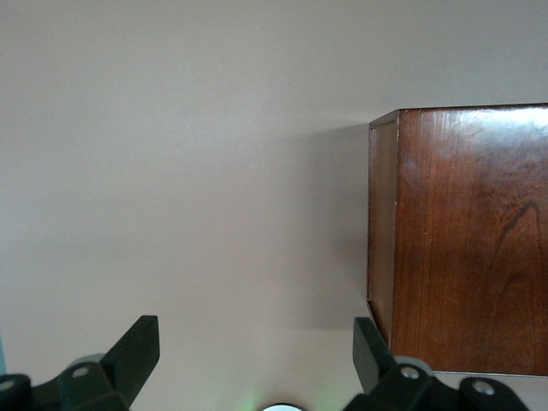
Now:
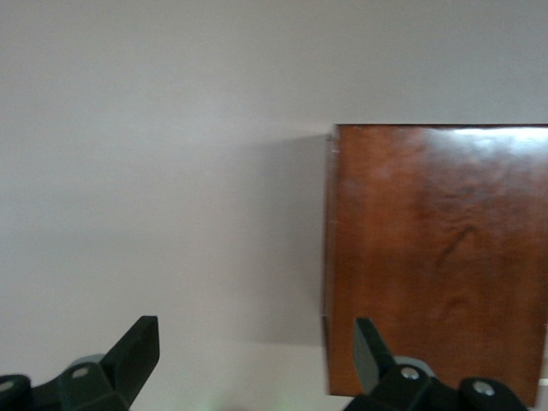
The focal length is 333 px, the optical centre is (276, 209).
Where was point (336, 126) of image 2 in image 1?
[399, 111]
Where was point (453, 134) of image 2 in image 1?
[514, 113]
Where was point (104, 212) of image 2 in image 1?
[153, 206]
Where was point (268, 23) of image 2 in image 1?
[311, 16]
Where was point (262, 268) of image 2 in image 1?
[308, 255]
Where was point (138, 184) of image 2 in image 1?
[185, 177]
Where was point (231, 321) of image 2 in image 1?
[278, 308]
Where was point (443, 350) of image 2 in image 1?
[505, 324]
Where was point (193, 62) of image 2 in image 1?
[238, 57]
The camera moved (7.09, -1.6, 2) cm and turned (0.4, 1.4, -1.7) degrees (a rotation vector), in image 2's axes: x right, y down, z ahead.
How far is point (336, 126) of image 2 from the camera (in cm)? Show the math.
Same point in image 1: (399, 111)
Lens distortion: small
Corrected for the turn = (399, 111) rotated by (-0.4, -1.4, 1.7) degrees = (392, 118)
Shift in x = 392 - 336 = 56 px
Pixels from centre = 392 - 276 = 116 px
Depth = (focal length * move right - pixels from centre * move ahead) / shift = (333 * 7.09 - 116 * 2) / 56 = (2360.97 - 232) / 56 = 2128.97 / 56 = 38.0 cm
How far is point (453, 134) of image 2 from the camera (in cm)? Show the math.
Same point in image 1: (514, 113)
Lens distortion: small
Corrected for the turn = (514, 113) rotated by (-0.4, -1.4, 1.7) degrees = (504, 124)
Shift in x = 504 - 453 = 51 px
Pixels from centre = 504 - 276 = 228 px
Depth = (focal length * move right - pixels from centre * move ahead) / shift = (333 * 7.09 - 228 * 2) / 51 = (2360.97 - 456) / 51 = 1904.97 / 51 = 37.4 cm
